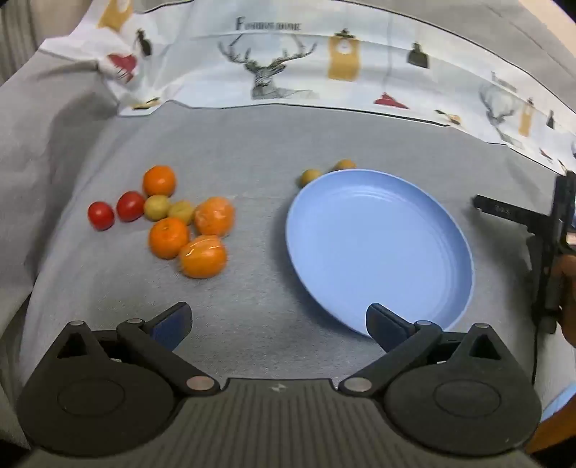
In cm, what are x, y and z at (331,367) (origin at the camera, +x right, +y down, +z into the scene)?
(3.9, 9.8, 18.9)

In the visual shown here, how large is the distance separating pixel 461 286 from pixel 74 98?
508 mm

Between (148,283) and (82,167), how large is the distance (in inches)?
8.99

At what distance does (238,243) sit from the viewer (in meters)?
0.253

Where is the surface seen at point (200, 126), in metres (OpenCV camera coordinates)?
(-0.118, -0.168, 0.356)

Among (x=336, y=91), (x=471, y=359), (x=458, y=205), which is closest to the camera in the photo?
(x=471, y=359)

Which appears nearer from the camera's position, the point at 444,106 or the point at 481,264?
the point at 481,264

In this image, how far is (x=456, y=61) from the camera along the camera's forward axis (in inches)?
16.18

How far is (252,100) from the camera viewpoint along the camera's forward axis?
1.364 ft

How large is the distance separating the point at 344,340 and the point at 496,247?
0.841 ft

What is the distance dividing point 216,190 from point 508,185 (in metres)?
0.494

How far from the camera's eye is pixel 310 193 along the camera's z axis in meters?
0.271

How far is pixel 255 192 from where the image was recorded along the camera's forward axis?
29.3 centimetres

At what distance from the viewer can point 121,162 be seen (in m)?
0.299

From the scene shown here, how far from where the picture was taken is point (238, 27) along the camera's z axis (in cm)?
38.9

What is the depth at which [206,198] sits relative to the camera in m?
0.282

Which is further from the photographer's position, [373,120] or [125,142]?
[373,120]

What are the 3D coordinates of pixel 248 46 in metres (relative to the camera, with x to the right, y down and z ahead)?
(-0.064, -0.384, 0.424)

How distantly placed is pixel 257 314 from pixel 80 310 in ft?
0.548

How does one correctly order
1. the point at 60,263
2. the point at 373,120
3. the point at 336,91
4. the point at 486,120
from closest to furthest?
1. the point at 60,263
2. the point at 373,120
3. the point at 336,91
4. the point at 486,120

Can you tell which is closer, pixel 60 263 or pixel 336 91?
pixel 60 263

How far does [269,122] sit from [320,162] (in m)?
0.109

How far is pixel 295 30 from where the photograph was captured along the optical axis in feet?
1.331
